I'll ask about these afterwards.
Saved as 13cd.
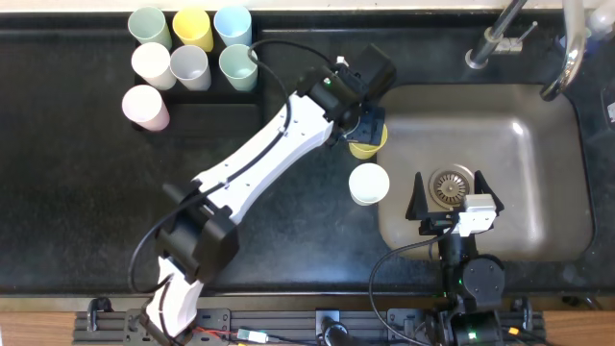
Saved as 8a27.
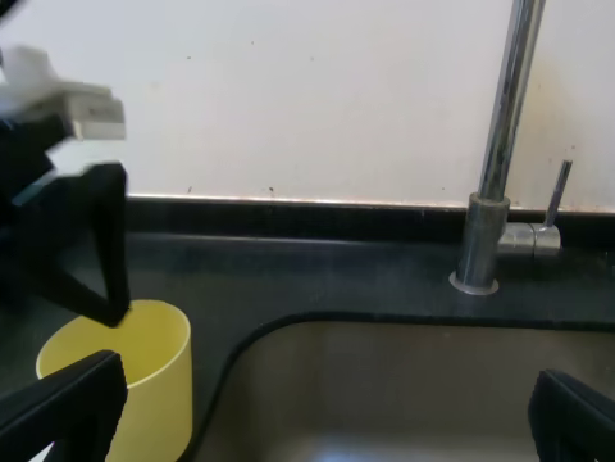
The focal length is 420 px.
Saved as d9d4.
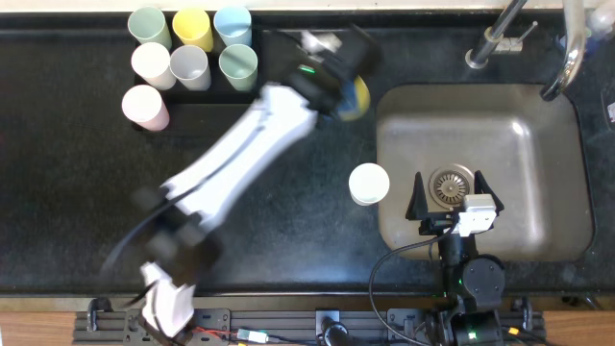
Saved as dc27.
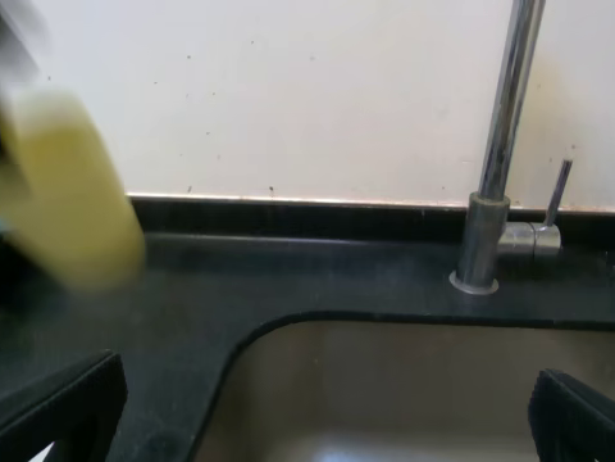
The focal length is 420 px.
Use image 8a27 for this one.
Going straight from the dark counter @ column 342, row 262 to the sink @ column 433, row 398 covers 16.8 centimeters.
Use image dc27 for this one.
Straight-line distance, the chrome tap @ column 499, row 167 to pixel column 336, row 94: 18.7 centimeters.
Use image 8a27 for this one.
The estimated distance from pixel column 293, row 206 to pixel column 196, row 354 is 21.5 centimeters.
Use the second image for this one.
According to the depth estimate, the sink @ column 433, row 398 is 41.3 centimeters from the camera.
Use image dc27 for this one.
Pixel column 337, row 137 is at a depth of 47.0 centimeters.
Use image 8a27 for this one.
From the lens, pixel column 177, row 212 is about 51.6 centimeters away.
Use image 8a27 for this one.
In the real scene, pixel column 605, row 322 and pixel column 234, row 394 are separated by 33.3 centimeters, point to point.
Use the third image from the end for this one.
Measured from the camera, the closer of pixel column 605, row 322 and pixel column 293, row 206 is pixel column 605, row 322.
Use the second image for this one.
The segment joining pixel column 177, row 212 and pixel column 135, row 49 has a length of 18.3 centimeters.
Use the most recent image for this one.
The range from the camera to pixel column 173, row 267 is 46.8 centimeters.
